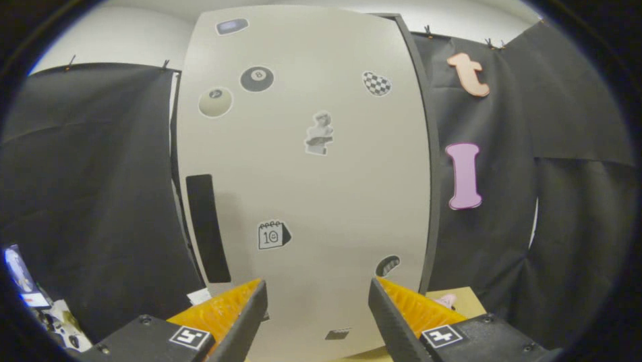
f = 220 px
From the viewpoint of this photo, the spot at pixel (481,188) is 749 millimetres away.
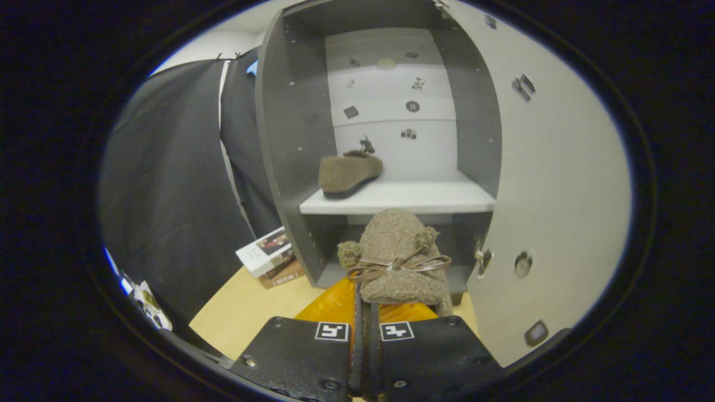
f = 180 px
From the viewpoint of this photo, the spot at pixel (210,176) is 652 millimetres away.
